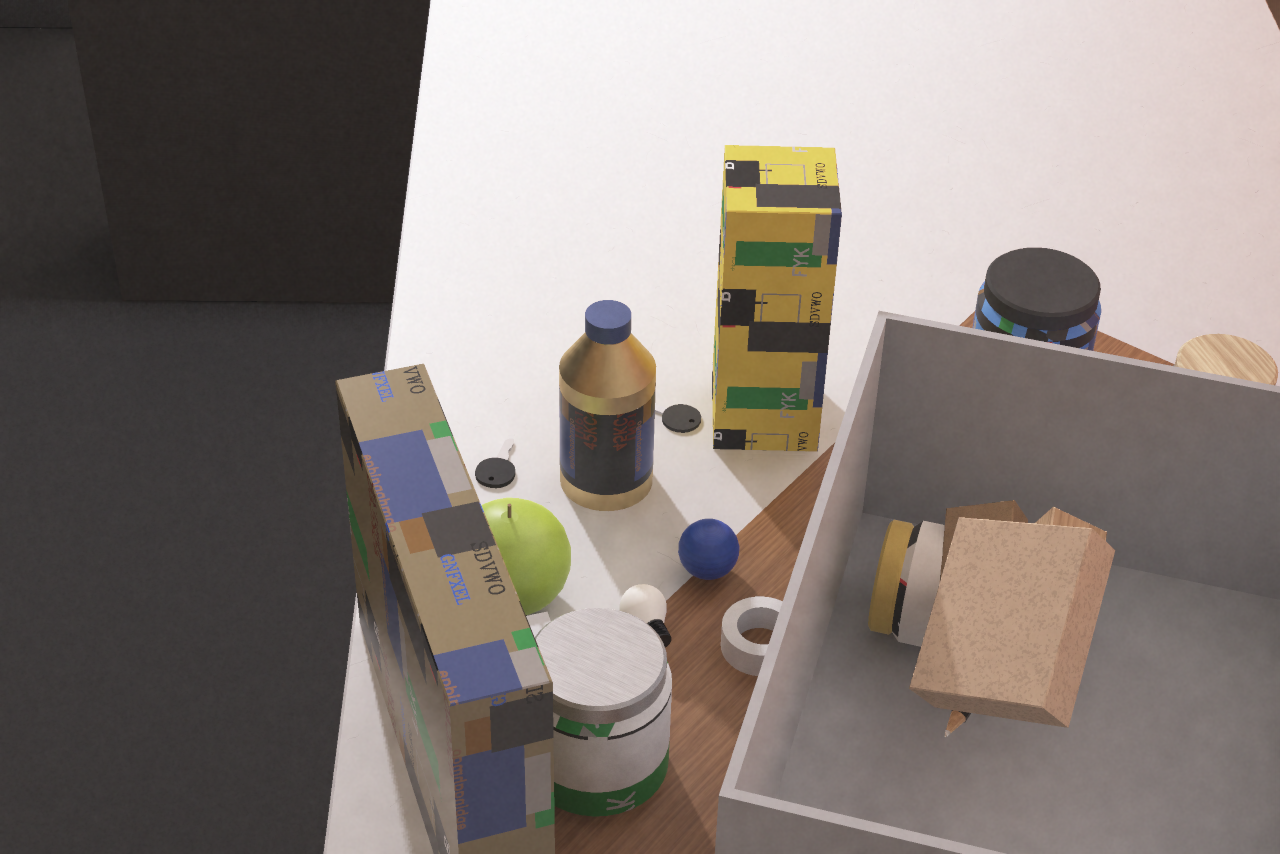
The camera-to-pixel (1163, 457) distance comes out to 1.30 metres.
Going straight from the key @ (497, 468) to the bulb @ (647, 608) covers 0.19 metres.
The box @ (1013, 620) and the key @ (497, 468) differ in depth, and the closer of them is the box.
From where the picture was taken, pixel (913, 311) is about 1.57 metres away.
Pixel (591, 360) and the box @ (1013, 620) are 0.34 metres apart.
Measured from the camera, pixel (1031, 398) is 1.30 metres away.
